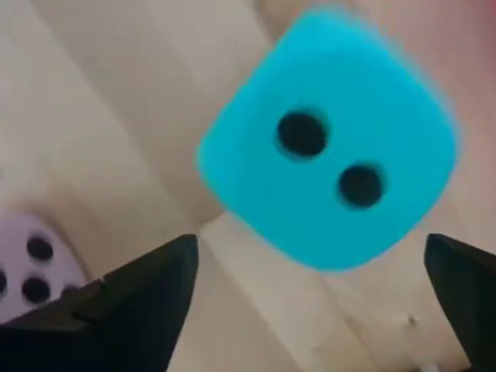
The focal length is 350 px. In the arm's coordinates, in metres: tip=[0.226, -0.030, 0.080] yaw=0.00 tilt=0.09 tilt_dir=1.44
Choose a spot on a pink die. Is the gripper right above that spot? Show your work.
Pink die: at (11, 263)
Where the gripper would land: (302, 186)
Gap right in the image ≈ -0.131 m
Gap up in the image ≈ -0.025 m
Image right, in the arm's axes = (cos(yaw), sin(yaw)) = (cos(0.00), sin(0.00)) = (1.000, 0.000)
Image up, in the arm's axes = (-sin(yaw), cos(yaw)) = (0.000, 1.000)
Move = gap right × image right + gap up × image up = -0.131 × (1.000, 0.000) + (-0.025) × (0.000, 1.000) = (-0.131, -0.025) m
New position = tip + move = (0.226, -0.030) + (-0.131, -0.025) = (0.095, -0.055) m
Distance to move = √((-0.131)² + (-0.025)²) = 0.133 m
Lined up (within 0.02 m)? 0.133 ≥ 0.02, so no
